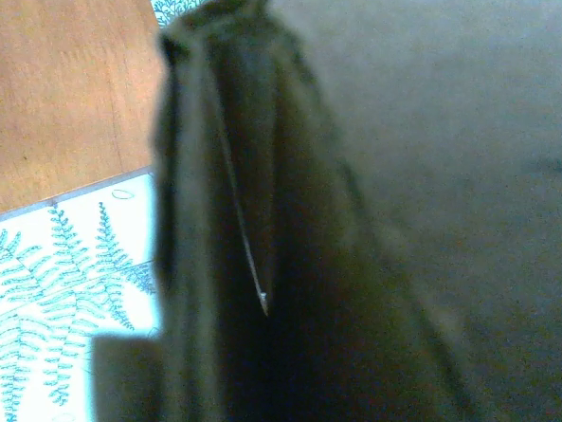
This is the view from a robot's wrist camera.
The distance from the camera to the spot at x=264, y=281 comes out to 17.5 centimetres.
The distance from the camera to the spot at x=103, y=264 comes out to 17.1 centimetres.
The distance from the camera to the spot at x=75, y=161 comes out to 15.2 centimetres.
